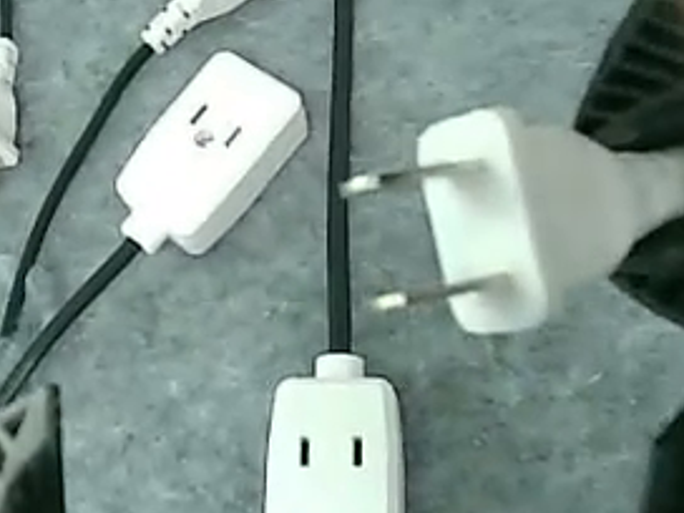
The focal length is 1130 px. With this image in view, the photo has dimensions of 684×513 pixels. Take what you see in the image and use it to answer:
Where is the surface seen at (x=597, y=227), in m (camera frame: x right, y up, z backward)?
(0.029, 0.003, -0.135)

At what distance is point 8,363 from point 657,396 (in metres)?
0.163

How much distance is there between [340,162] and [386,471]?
3.47 inches

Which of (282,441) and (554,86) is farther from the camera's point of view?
(554,86)

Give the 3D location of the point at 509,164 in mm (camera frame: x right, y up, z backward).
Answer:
(17, 10, -122)

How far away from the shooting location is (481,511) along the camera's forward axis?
0.269 m

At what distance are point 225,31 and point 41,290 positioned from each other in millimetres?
94

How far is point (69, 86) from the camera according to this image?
333mm

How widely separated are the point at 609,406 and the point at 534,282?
16.0cm

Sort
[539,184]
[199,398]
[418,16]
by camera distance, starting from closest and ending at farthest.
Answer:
[539,184] < [199,398] < [418,16]

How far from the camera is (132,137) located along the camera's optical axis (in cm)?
32.3

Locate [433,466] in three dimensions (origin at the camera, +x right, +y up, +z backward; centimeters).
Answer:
(2.1, -4.9, -27.4)

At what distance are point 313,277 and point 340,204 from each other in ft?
0.067

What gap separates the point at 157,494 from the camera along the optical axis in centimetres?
28.0

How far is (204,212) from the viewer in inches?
11.42

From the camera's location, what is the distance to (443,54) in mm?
319

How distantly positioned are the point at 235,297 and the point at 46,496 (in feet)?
0.632

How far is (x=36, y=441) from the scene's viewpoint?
105 millimetres

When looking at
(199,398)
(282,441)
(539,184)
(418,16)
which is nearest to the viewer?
(539,184)

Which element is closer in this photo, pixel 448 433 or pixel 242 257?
pixel 448 433

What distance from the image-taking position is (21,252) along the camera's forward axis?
0.312 m

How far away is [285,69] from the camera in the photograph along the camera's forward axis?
0.325 metres
